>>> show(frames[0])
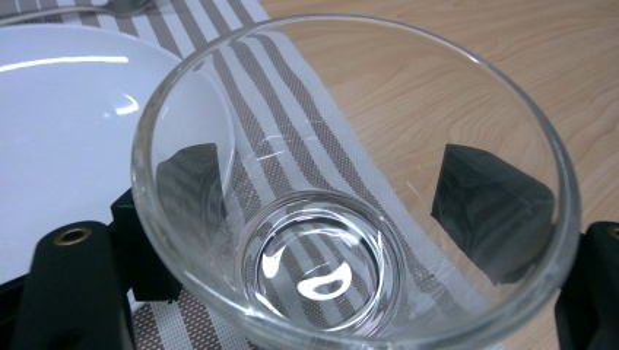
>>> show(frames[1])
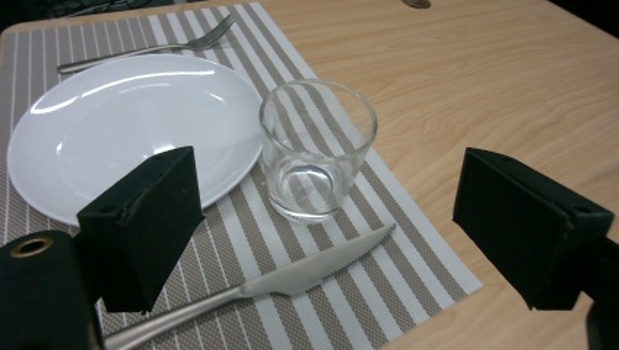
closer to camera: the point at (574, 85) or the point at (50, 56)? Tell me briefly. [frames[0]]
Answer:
The point at (50, 56), I think.
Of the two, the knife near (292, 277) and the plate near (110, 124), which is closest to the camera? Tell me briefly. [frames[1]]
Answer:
The knife is the nearer one.
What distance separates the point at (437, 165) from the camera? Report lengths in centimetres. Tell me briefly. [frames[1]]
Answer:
I'd say 29.8 centimeters.
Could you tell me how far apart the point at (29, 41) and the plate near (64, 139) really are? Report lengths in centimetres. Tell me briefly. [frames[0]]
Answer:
That's roughly 7.6 centimeters.
